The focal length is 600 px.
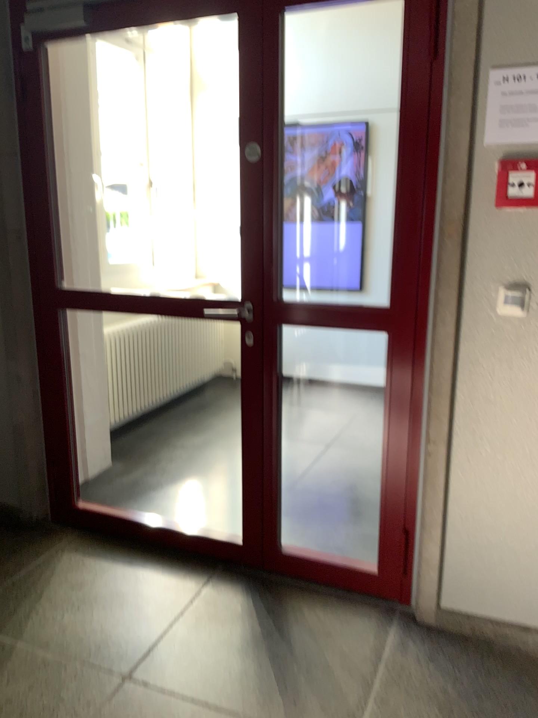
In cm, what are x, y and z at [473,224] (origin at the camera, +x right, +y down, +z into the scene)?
(61, -40, 182)

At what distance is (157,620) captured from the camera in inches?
84.4

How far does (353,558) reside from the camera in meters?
2.42

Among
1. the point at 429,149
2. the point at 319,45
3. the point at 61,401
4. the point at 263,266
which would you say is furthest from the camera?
the point at 319,45

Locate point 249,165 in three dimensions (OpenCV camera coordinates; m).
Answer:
(-0.07, -0.66, 2.09)

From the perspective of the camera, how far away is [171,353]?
448 centimetres

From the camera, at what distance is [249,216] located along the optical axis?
83.5 inches

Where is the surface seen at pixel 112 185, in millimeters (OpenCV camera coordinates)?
(-1131, -1228, 4312)

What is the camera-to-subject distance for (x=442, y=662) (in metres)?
1.95

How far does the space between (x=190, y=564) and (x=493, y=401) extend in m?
1.40

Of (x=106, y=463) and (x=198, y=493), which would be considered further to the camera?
(x=106, y=463)

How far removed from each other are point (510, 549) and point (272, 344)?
1.06 m

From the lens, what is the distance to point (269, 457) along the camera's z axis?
231cm

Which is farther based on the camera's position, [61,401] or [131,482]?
[131,482]

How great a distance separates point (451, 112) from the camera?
1.78 metres

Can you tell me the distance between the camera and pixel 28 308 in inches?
102

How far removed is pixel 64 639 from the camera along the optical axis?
205 cm

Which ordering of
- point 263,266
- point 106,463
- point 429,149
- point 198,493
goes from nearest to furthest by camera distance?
point 429,149, point 263,266, point 198,493, point 106,463

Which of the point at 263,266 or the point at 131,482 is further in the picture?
the point at 131,482

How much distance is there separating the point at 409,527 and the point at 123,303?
1412 millimetres

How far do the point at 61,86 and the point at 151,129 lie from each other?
1.79 metres

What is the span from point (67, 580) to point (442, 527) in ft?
4.78

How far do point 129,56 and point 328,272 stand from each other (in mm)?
2140
